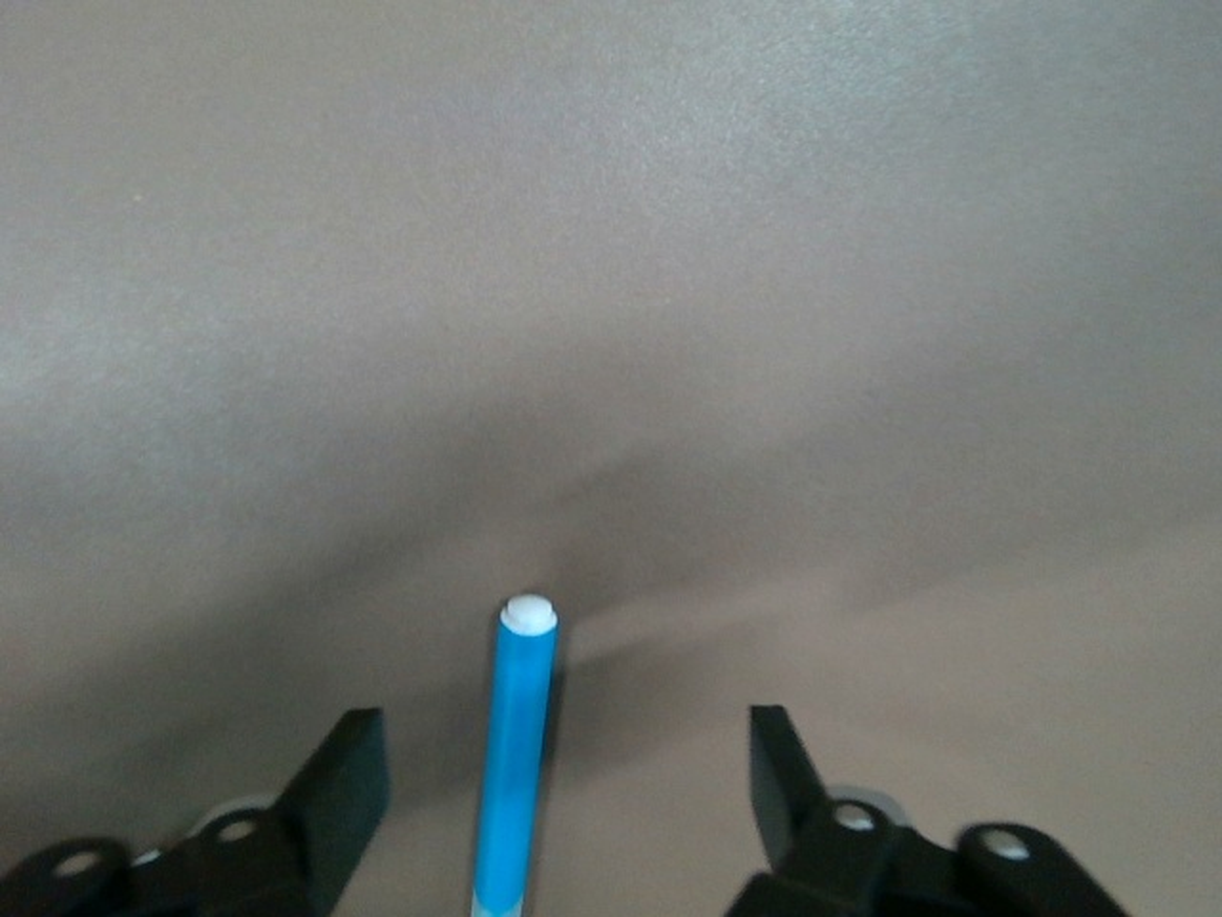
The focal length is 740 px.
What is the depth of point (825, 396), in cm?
19.5
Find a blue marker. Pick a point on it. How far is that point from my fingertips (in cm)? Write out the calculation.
Where the fingertips would meet: pixel (566, 730), depth ≈ 16.4 cm
Blue marker: pixel (516, 753), depth ≈ 20.7 cm
Forward = object depth - fingertip depth = 20.7 - 16.4 = 4.3 cm
Right of the fingertips ≈ -1.7 cm
Down from the fingertips ≈ 2.2 cm
Straight-line distance = √(forward² + right² + down²) = √(4.3² + (-1.7)² + 2.2²) = 5.1 cm
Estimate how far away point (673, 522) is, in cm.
20.3
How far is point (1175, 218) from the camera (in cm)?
18.5
